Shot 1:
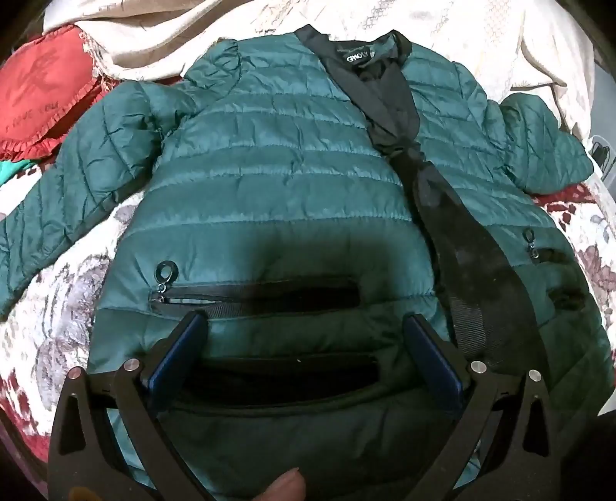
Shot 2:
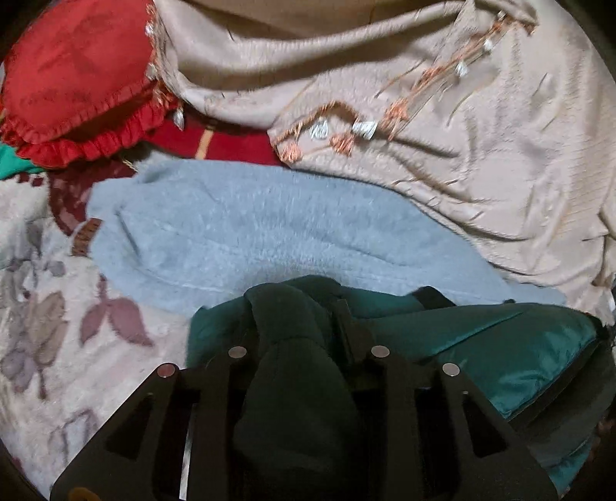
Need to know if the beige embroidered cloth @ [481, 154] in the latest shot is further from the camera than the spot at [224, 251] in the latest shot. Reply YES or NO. YES
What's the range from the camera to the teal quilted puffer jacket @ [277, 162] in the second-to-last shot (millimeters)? 173
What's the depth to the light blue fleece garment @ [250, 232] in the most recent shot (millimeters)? 210
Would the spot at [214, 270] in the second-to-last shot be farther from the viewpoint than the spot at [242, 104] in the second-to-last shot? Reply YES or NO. NO
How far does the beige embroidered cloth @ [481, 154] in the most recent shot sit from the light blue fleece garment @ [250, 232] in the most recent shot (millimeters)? 326
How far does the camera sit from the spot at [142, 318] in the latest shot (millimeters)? 149
